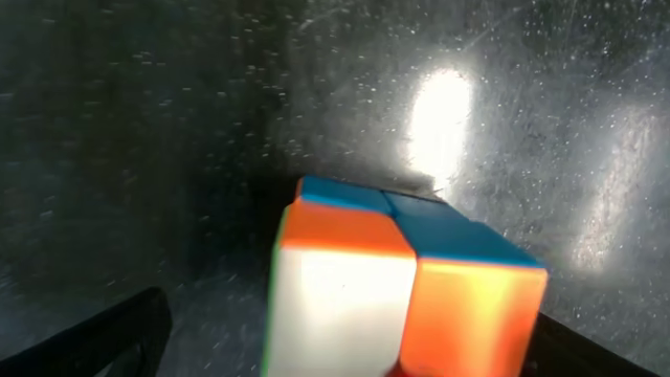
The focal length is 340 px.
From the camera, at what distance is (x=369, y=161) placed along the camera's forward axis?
0.117 m

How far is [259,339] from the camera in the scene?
12.7cm

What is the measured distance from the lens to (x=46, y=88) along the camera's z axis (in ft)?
0.338

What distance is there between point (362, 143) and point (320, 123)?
0.016 meters

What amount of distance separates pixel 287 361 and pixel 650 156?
14.2 cm

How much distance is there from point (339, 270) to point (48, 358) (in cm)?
5.4

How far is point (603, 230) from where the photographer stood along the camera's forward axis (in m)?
0.127

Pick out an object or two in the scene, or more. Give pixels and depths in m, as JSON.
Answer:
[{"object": "puzzle cube", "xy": [408, 283], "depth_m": 0.068}]

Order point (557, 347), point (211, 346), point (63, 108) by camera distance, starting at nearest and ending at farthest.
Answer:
point (557, 347), point (63, 108), point (211, 346)

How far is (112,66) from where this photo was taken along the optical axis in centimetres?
10.4

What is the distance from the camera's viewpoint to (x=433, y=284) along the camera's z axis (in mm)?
69

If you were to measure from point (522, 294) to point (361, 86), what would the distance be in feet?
0.246

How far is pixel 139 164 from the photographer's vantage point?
11.1 centimetres

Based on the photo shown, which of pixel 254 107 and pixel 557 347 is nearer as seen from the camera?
pixel 557 347

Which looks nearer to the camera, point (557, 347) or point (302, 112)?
point (557, 347)

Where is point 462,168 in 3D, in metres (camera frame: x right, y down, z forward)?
(0.045, -0.008, 0.119)

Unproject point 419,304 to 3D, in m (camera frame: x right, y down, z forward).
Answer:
(0.017, 0.023, 0.069)

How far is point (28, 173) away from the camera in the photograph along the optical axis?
10.7cm
